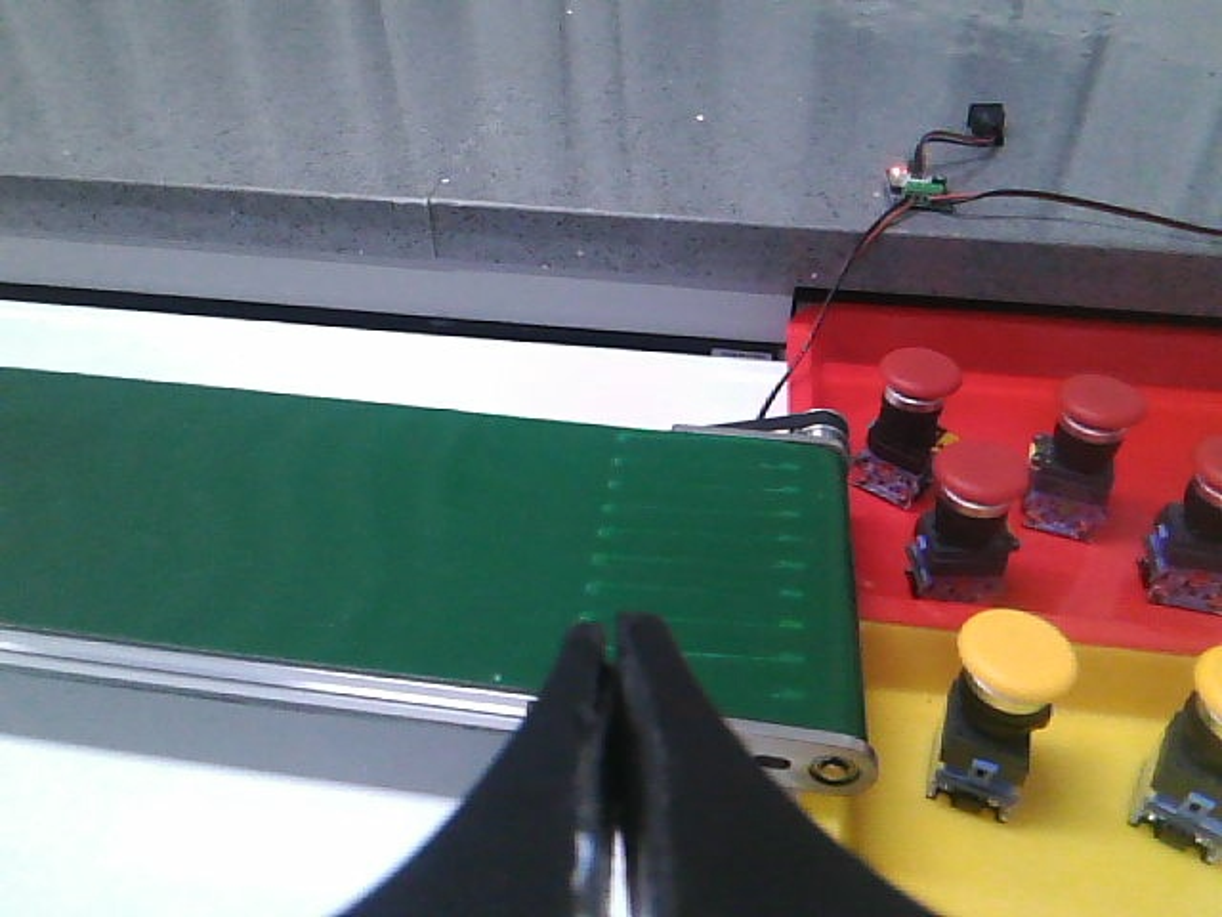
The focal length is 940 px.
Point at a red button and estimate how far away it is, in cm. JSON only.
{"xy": [923, 373], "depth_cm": 44.3}
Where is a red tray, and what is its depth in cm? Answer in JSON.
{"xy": [1016, 358], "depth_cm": 56.6}
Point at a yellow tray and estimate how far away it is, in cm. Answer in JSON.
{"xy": [1066, 854], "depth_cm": 33.9}
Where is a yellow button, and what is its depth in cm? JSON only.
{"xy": [1012, 650], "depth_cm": 31.5}
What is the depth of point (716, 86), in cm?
71.1
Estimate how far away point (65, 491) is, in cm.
38.9
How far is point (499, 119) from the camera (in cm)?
65.3
